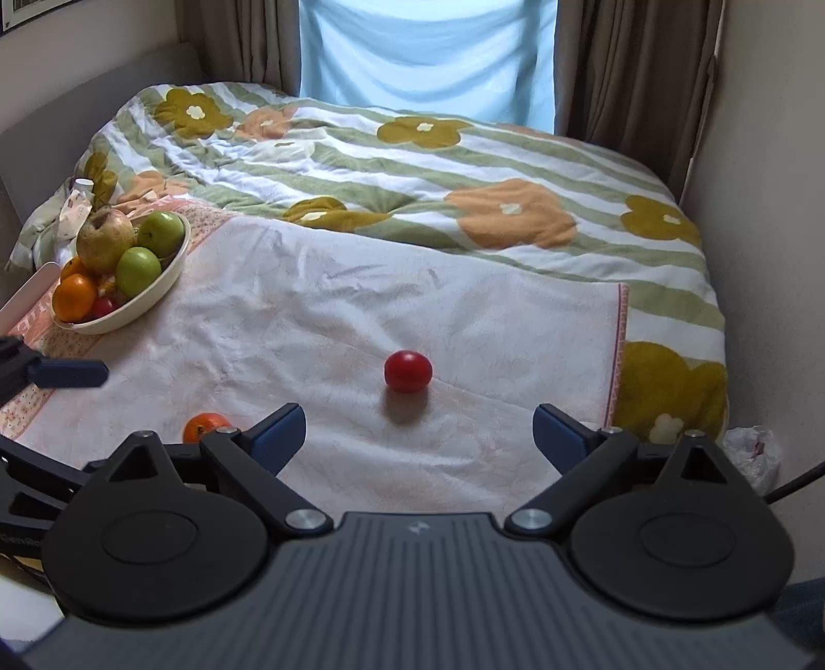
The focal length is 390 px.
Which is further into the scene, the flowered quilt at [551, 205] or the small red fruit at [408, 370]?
flowered quilt
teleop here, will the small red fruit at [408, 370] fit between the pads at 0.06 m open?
yes
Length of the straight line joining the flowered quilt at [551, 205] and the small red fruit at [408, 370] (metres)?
0.662
